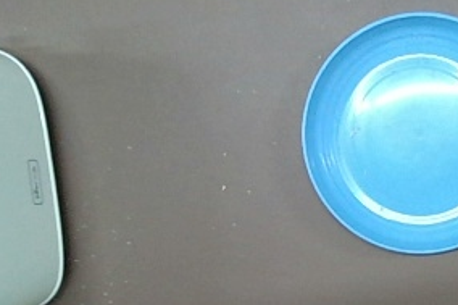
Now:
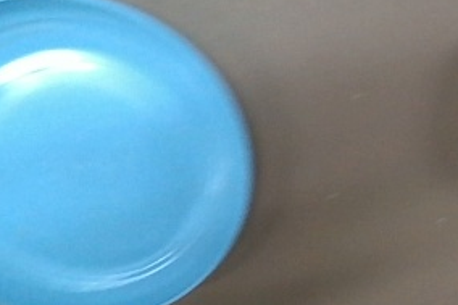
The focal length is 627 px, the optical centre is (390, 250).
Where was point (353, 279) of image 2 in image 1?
out of view
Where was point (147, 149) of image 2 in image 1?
out of view
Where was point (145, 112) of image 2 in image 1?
out of view
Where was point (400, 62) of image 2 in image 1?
out of view
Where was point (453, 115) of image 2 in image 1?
out of view
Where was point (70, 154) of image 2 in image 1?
[414, 128]
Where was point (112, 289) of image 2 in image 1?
[410, 232]
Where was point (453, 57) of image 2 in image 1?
out of view
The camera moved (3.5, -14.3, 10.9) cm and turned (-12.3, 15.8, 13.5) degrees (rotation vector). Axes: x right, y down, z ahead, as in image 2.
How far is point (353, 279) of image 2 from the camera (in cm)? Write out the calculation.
Same point in image 1: out of view, so can't triangulate
Depth: about 47.4 cm
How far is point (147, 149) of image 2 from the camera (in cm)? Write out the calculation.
Same point in image 1: out of view, so can't triangulate
Depth: about 39.3 cm
